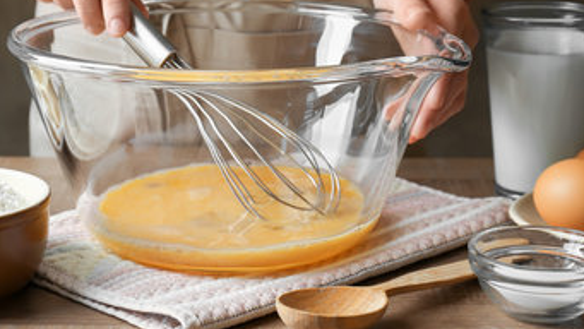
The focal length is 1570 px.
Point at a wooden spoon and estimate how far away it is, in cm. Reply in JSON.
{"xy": [358, 302], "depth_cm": 84.1}
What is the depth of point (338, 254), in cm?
92.8
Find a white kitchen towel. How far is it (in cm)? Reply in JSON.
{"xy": [254, 293], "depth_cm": 86.2}
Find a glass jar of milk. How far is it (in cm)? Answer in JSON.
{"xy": [538, 86], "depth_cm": 107.9}
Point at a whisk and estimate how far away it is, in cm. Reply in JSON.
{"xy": [245, 139], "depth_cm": 90.6}
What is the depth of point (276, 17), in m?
1.071
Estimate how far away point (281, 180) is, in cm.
93.0
